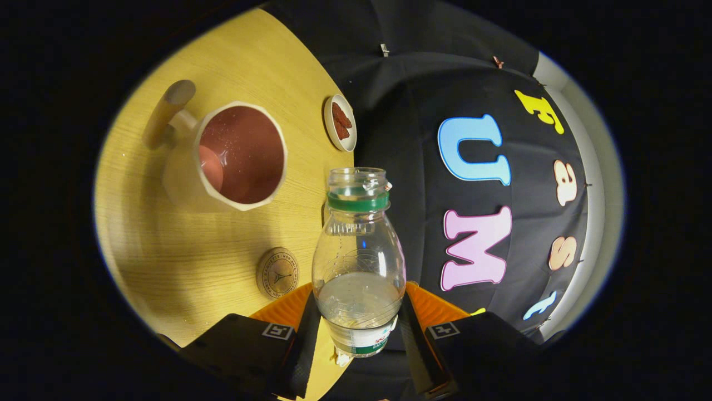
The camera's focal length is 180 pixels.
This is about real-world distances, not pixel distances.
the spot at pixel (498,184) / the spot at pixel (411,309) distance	677 mm
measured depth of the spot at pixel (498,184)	533 mm
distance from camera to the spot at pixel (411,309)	93 mm
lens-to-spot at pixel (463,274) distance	568 mm
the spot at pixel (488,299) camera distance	540 mm
